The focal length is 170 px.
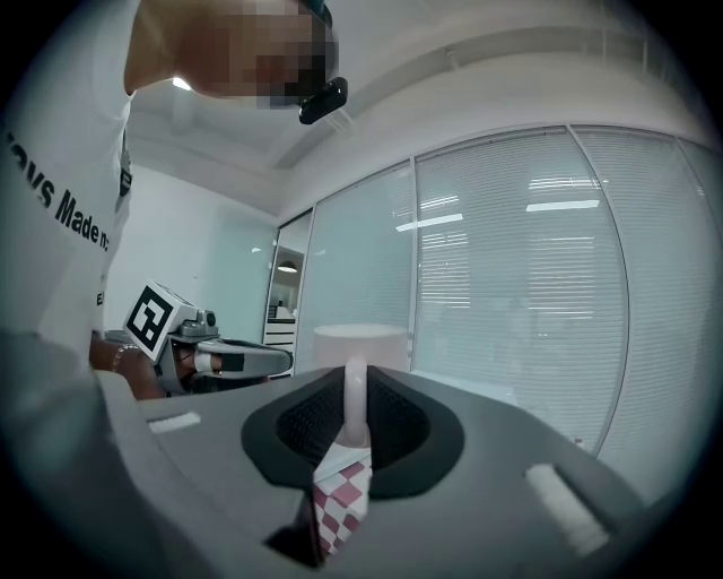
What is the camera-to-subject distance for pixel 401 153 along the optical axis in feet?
3.986

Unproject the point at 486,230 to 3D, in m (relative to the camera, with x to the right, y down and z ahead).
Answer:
(0.675, -0.308, 0.779)

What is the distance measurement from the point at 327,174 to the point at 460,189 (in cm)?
164.3

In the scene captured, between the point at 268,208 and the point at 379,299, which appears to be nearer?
the point at 379,299

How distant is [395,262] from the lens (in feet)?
3.596

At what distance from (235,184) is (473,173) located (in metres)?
3.231

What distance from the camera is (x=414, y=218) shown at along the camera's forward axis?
1.060 m

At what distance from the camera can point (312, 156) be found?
2314 millimetres

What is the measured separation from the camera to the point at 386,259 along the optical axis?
1.148 m

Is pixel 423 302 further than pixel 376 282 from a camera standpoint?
No

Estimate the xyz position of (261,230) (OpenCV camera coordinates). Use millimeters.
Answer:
(-1612, -914, 2443)

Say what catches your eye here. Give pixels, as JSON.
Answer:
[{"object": "cup", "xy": [359, 340]}]

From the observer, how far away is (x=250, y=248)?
2335 millimetres

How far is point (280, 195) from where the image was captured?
270.3 cm

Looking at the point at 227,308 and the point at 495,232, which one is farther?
the point at 227,308

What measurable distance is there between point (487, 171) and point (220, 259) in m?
3.092

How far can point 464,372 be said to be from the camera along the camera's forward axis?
0.731 meters

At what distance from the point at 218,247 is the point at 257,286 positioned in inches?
32.62
